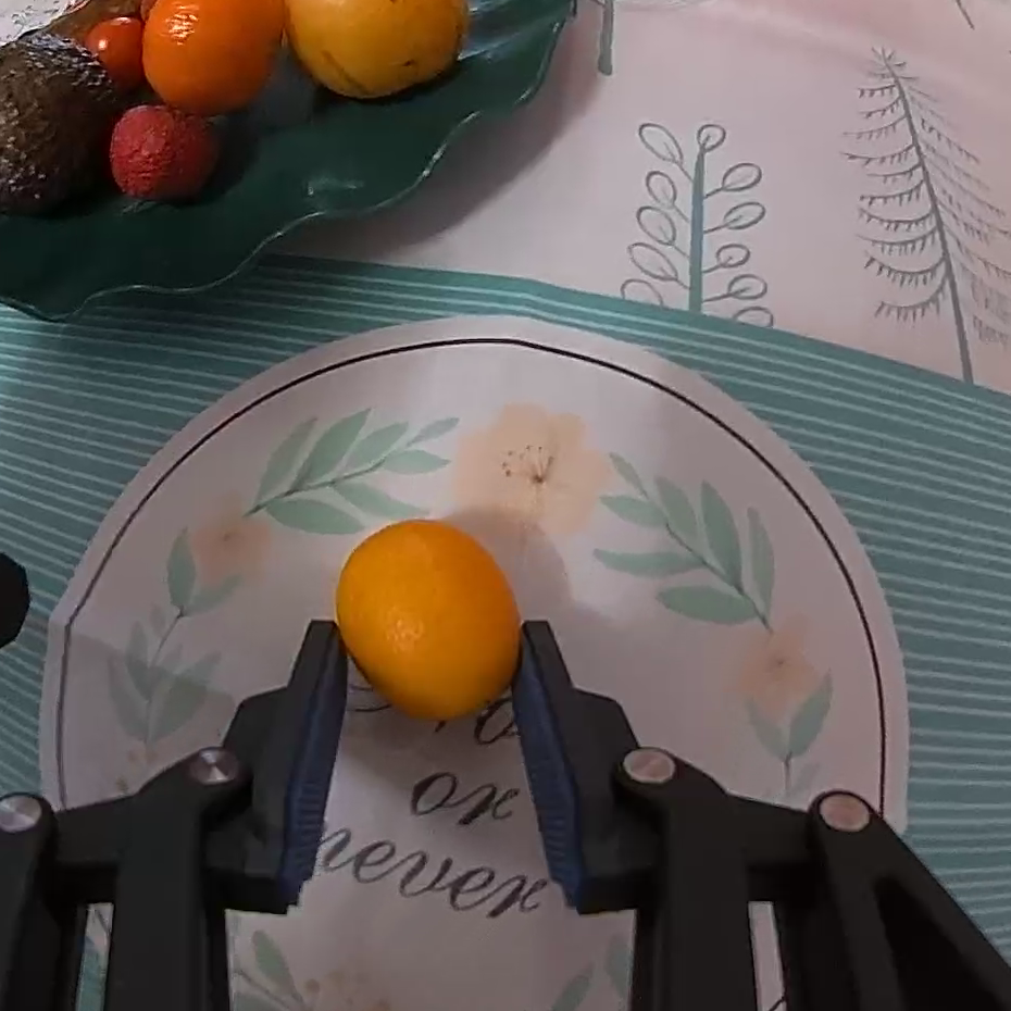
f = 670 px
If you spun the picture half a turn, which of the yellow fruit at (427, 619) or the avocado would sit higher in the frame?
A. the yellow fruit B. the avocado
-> A
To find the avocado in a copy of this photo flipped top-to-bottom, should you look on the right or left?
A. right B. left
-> B
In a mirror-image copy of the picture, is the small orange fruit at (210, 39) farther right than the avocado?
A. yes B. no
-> B
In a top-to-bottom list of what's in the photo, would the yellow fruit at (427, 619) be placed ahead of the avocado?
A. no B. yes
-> A
